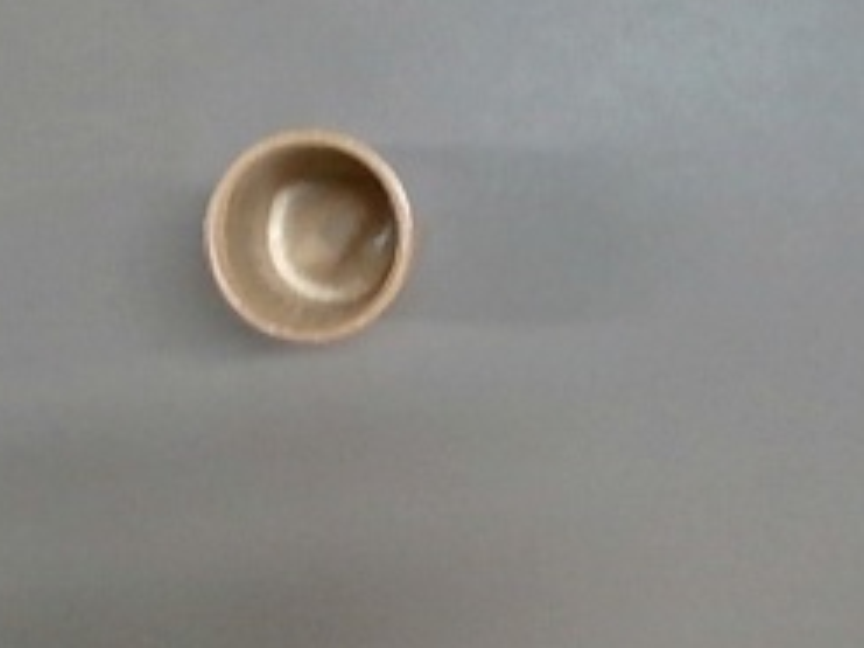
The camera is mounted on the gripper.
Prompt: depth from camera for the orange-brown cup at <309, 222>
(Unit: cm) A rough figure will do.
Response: About 63 cm from the camera.

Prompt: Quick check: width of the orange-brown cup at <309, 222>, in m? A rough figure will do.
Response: Approximately 0.09 m.

